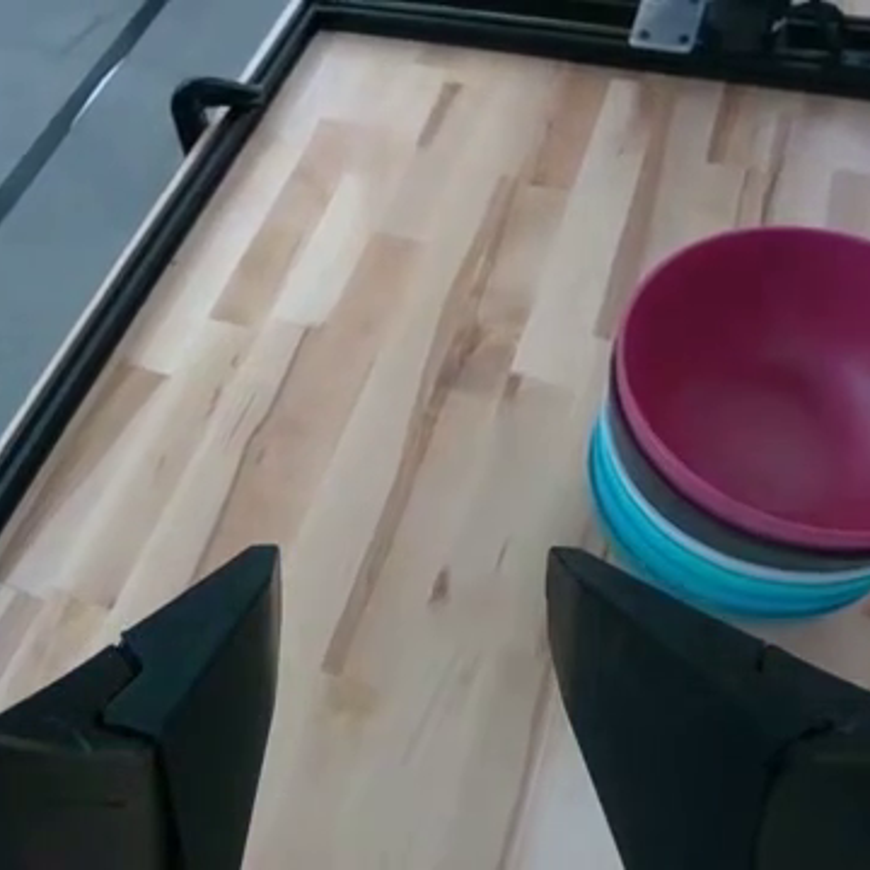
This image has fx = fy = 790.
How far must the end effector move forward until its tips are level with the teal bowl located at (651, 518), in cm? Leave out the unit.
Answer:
20.9
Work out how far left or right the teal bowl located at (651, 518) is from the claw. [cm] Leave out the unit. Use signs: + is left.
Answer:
-12.2
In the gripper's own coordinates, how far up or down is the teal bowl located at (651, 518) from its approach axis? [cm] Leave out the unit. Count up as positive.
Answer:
-9.0
